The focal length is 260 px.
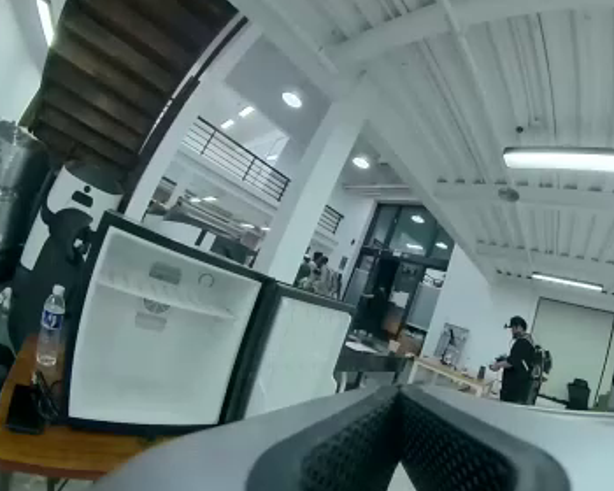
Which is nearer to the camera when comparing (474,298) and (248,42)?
(248,42)

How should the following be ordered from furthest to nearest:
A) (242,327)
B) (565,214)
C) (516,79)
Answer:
(565,214), (516,79), (242,327)

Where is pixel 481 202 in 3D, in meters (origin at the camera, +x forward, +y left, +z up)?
(2.489, -1.892, 0.519)

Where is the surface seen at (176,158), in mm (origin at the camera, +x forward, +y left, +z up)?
(5340, 2666, 1711)

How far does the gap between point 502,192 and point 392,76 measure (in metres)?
1.36

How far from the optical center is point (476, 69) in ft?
3.73

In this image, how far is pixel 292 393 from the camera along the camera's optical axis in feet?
2.63

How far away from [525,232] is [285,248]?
3.09 meters

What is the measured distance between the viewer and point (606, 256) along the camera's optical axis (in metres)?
2.12

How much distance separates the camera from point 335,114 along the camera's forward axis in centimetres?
194.3

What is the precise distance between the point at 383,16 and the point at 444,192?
204.8 cm

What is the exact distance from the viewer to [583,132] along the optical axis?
3.787 feet

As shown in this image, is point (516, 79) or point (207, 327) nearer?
point (207, 327)

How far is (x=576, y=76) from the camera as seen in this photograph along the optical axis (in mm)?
901

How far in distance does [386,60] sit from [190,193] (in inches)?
193.36

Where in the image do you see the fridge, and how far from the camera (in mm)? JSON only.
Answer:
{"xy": [157, 335], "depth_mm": 779}

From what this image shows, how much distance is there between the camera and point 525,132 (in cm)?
152.4

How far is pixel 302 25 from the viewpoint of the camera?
1.54 meters
